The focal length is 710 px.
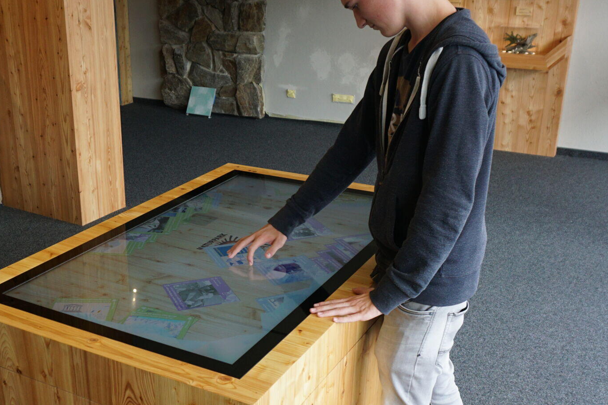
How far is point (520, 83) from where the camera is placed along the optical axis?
5.61 m

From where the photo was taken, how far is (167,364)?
122cm

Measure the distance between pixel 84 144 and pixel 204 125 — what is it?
2601 mm

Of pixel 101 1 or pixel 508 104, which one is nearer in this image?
pixel 101 1

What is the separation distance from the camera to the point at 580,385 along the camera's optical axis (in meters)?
2.65

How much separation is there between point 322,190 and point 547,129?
4.20 meters

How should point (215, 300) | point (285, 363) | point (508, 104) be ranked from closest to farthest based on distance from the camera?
point (285, 363), point (215, 300), point (508, 104)

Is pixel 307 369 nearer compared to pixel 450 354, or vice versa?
pixel 307 369

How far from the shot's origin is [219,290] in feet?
5.02

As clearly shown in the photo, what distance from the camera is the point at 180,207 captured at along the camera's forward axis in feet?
6.59

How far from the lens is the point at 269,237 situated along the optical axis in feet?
5.84

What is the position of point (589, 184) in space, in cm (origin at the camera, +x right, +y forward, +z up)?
(186, 498, 10)

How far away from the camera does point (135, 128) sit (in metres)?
6.12

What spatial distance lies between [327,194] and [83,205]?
94.2 inches

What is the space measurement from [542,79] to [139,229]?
4.41 m

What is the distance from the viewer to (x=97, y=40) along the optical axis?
12.4 feet

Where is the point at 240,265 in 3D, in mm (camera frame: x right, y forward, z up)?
(-152, 1674, -149)

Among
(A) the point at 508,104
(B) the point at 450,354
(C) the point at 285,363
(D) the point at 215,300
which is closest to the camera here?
(C) the point at 285,363

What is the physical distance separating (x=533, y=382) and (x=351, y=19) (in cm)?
398

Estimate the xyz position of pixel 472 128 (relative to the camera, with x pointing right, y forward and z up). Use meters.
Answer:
(0.29, 1.30, 0.13)

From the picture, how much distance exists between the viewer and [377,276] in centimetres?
161

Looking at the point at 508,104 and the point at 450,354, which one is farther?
the point at 508,104

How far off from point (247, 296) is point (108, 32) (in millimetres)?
2776
